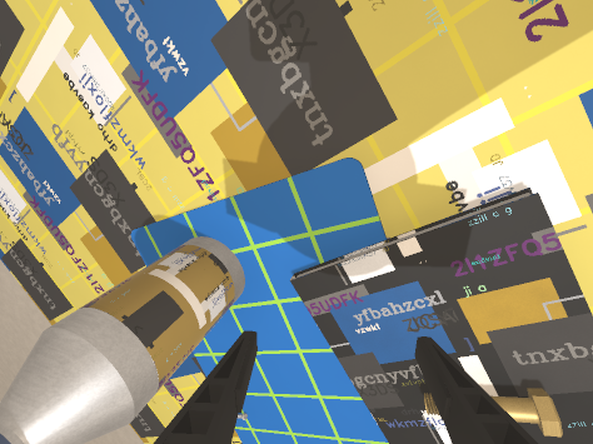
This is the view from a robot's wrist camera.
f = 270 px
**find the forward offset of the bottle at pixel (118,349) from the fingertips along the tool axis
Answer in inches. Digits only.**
0.4

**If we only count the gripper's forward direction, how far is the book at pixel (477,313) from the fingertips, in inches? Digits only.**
1.7

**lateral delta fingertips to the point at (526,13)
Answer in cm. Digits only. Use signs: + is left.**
-8.3

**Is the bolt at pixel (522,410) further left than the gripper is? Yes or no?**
No.

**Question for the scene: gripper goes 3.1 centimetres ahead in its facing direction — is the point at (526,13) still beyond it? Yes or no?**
Yes.

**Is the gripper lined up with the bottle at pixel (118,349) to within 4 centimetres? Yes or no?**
No.

